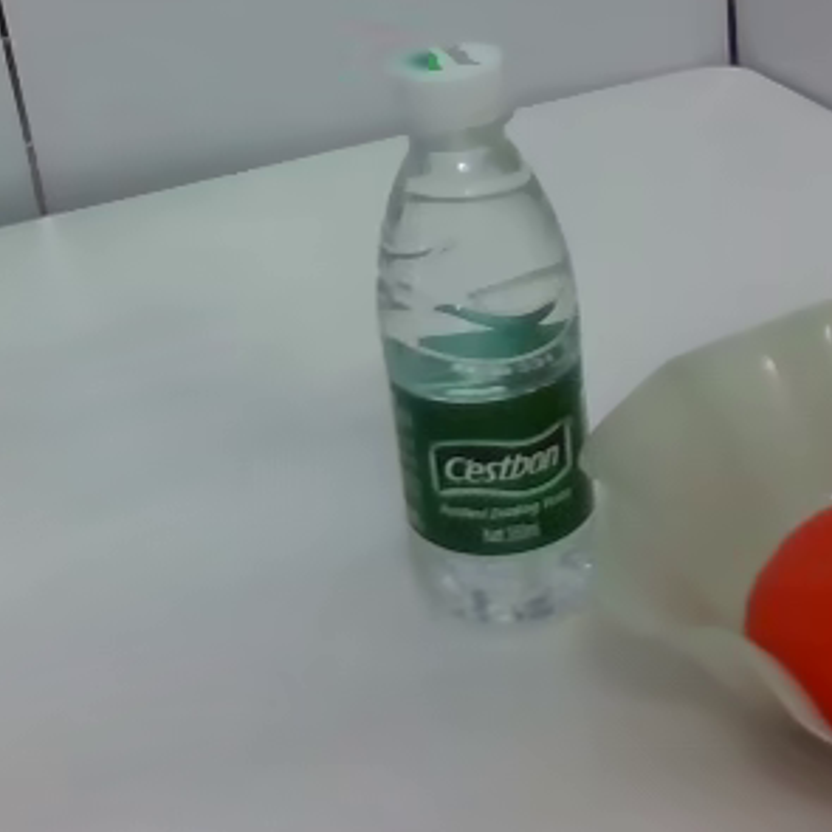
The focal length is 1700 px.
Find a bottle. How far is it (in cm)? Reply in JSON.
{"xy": [483, 387], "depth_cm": 50.0}
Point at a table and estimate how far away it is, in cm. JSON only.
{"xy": [108, 500], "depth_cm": 64.4}
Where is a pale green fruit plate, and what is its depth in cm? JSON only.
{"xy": [695, 452], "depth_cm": 54.0}
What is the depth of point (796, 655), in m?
0.449
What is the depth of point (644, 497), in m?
0.516
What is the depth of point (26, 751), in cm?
51.6
